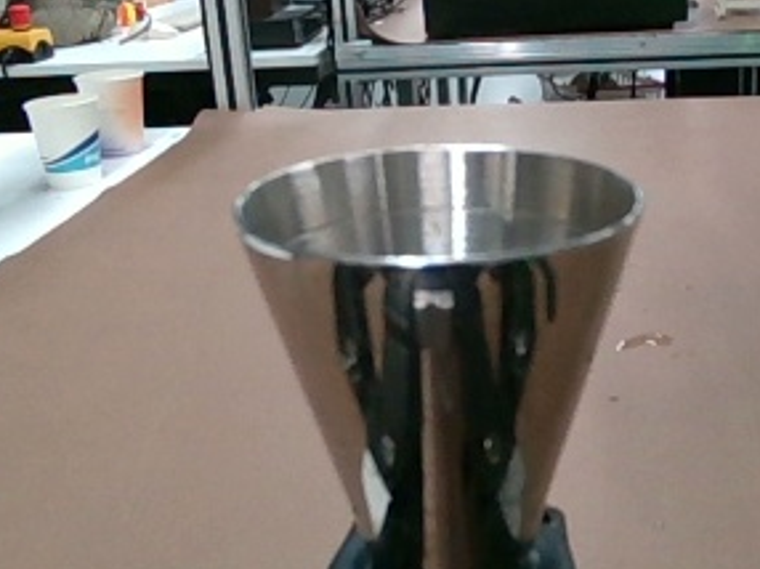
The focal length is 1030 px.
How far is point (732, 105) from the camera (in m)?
1.215
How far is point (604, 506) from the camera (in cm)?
44.1
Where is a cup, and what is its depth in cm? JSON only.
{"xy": [118, 89], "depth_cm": 110.7}
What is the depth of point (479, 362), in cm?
11.3
